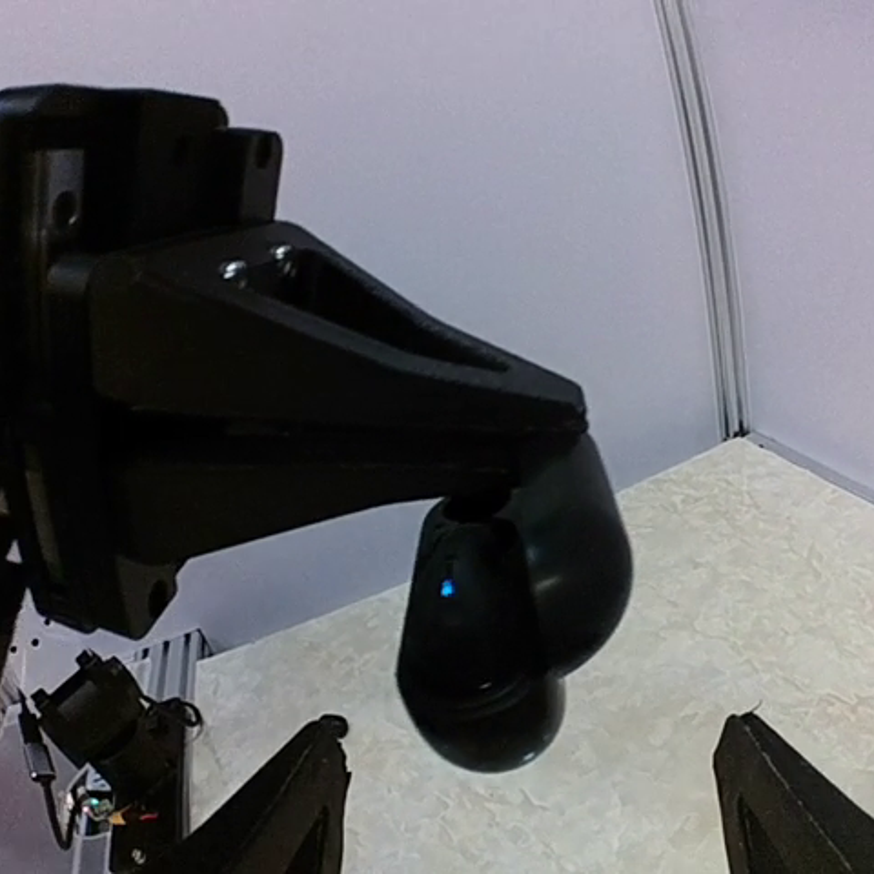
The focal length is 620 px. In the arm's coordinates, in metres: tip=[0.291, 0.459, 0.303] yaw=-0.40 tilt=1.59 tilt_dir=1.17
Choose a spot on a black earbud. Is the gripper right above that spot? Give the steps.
Black earbud: at (518, 596)
Going straight down, the gripper lands at: (530, 754)
Error right in the picture ≈ 0.006 m
Error up in the picture ≈ 0.001 m
Picture right, in the arm's axes = (cos(yaw), sin(yaw)) = (cos(-0.40), sin(-0.40)) = (0.921, -0.389)
Picture up, in the arm's axes = (-sin(yaw), cos(yaw)) = (0.389, 0.921)
Move = error right × picture right + error up × picture up = 0.006 × (0.921, -0.389) + 0.001 × (0.389, 0.921) = (0.006, -0.001) m
New position = tip + move = (0.291, 0.459) + (0.006, -0.001) = (0.297, 0.458) m
Length of the move = √(0.006² + (-0.001)²) = 0.006 m
Lined up (within 0.02 m)? 0.006 < 0.02, so yes
